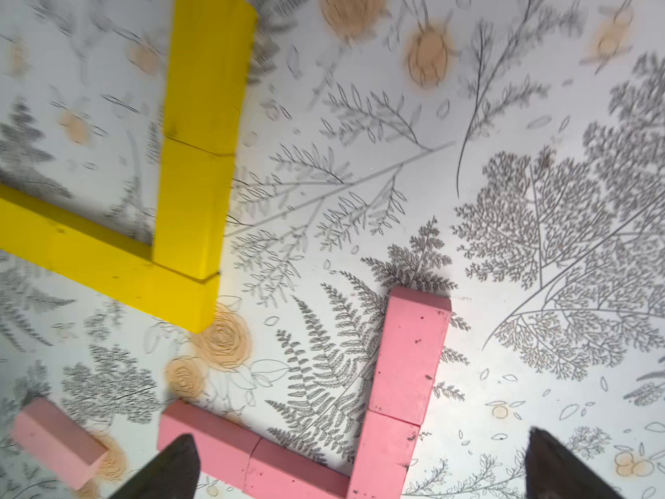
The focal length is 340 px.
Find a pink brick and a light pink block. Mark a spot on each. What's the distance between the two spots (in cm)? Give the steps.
Pink brick: pixel (288, 481), depth ≈ 20.4 cm
Light pink block: pixel (62, 446), depth ≈ 24.4 cm
Gap in the image plane ≈ 17.0 cm
Depth gap = 24.4 - 20.4 = 4.0 cm
Total distance = sqrt(gap in the image plane^2 + depth gap^2) = sqrt(17.0^2 + 4.0^2) = 17.5 cm
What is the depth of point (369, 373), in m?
0.194
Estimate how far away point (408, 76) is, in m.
0.152
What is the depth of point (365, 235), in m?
0.174
